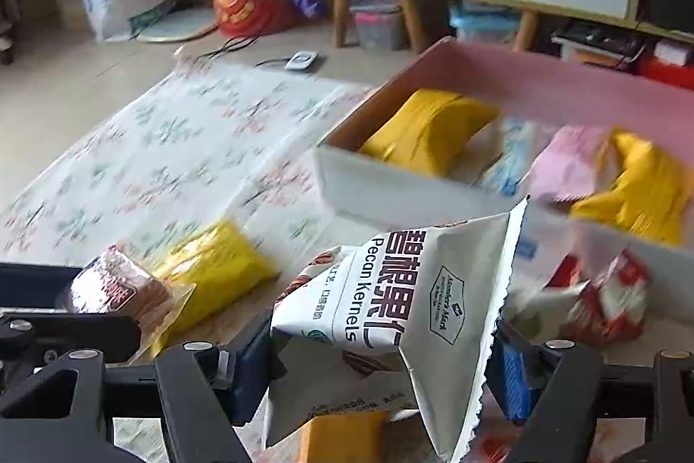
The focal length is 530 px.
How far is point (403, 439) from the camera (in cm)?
21.5
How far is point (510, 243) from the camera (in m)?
0.125
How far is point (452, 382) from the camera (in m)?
0.110
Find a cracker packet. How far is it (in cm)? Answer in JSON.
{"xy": [388, 323], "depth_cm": 11.1}
